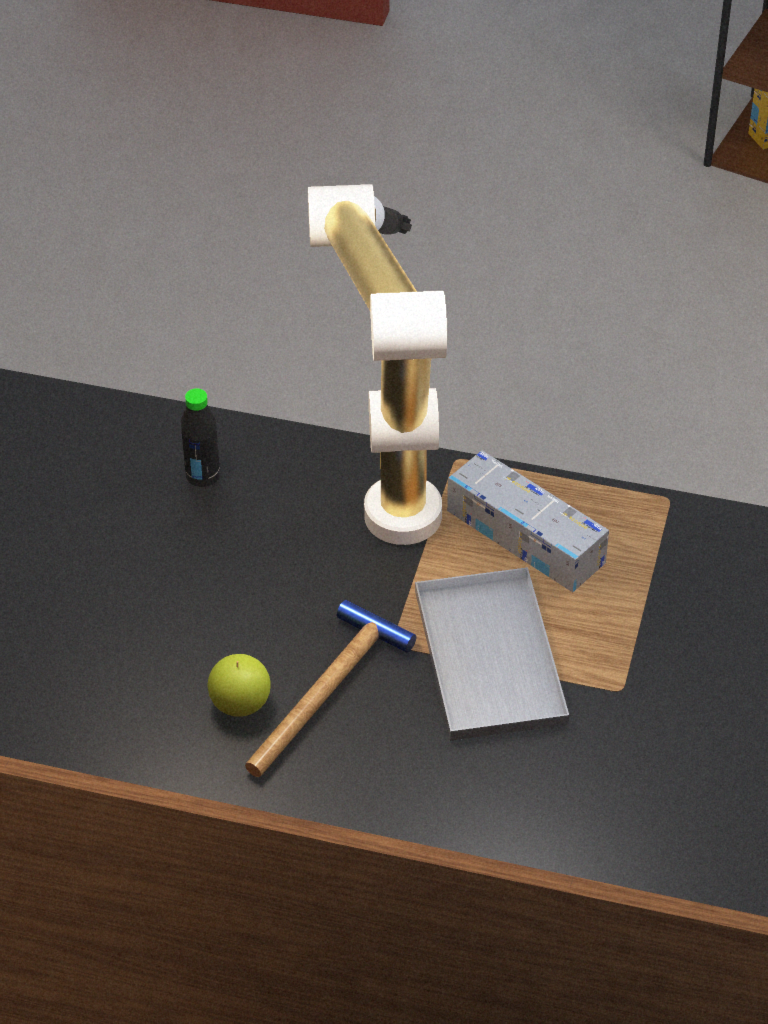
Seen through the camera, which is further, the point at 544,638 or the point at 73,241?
the point at 73,241

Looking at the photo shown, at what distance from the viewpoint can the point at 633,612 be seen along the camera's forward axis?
3.17 metres

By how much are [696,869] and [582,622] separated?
0.41 m

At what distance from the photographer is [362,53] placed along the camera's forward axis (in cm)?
522.1

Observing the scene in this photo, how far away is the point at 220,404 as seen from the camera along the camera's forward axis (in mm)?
4468

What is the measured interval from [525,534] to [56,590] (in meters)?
0.64

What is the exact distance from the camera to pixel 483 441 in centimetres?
439.9

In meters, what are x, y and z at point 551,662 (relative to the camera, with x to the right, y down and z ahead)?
(0.220, 0.198, 3.094)

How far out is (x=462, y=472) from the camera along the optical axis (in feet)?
10.67

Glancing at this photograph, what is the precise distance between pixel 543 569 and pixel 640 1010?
900mm

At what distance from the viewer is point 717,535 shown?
3265 millimetres

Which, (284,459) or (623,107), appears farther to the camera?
(623,107)

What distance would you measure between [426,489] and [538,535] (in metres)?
0.19

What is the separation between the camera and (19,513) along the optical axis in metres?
3.30

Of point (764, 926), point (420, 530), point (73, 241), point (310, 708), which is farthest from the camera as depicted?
point (73, 241)

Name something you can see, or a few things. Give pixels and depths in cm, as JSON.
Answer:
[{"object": "tray", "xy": [490, 654], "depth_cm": 311.6}, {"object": "bottle", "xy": [199, 440], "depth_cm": 326.3}]

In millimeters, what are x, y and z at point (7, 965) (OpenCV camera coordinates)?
(-430, 518, 2691)

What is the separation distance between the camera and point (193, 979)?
2607 millimetres
